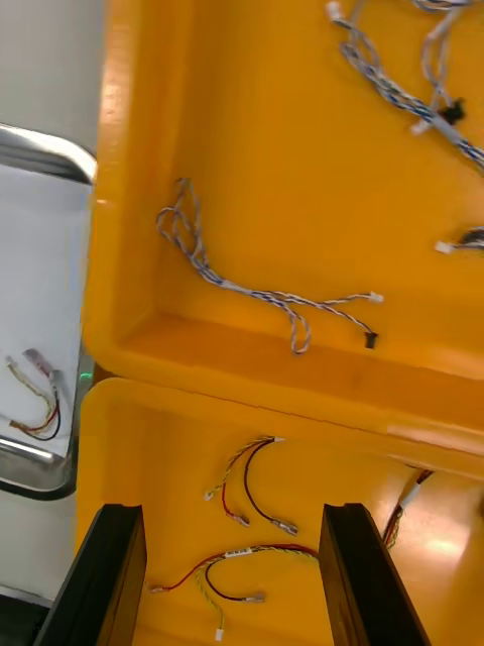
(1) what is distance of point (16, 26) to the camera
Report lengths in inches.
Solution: roughly 9.3 inches
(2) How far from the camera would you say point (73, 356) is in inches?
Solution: roughly 11.5 inches
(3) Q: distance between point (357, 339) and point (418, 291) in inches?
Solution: roughly 1.9 inches
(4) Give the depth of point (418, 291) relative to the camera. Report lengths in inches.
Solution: roughly 9.9 inches
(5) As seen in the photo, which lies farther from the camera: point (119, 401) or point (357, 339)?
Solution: point (357, 339)
